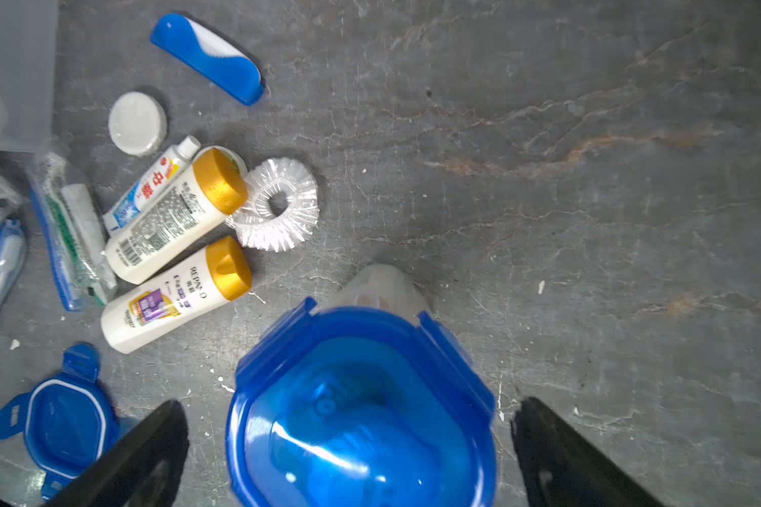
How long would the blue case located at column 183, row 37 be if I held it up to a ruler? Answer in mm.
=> 98 mm or so.
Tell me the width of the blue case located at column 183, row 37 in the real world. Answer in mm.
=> Around 29 mm across.
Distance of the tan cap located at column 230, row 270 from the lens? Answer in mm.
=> 243 mm.
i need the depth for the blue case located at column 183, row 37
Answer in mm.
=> It's about 259 mm away.
